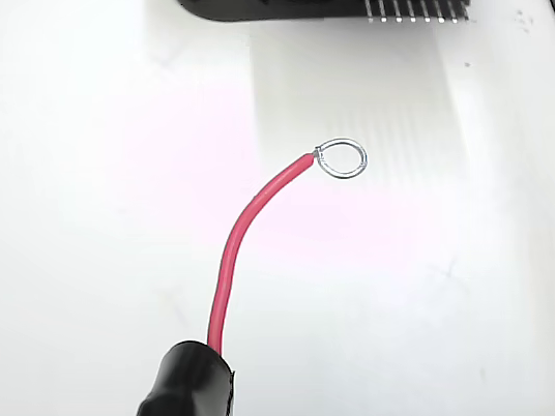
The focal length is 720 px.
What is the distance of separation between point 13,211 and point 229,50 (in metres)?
0.124

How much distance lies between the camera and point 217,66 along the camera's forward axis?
1.056ft

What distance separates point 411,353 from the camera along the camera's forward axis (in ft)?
0.815

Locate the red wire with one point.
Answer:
(237, 243)

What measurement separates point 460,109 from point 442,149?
0.024 meters

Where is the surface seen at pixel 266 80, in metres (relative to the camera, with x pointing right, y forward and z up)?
(-0.005, 0.315, 0.057)

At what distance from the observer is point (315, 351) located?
251mm

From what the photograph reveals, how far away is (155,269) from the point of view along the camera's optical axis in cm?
27.4

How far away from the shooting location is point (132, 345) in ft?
0.847

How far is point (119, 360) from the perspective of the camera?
0.837ft

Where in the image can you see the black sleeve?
(181, 402)

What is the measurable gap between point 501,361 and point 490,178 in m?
0.079

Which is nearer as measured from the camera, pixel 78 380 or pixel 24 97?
pixel 78 380

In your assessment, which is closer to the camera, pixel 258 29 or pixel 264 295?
pixel 264 295

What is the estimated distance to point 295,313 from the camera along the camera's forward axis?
25.9 centimetres

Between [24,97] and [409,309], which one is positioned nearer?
[409,309]

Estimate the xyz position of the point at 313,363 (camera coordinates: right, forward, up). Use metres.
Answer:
(0.013, 0.249, -0.055)

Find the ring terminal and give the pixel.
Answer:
[343,159]

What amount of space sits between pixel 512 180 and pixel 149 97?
0.163 meters

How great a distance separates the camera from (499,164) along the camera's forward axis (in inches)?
11.30
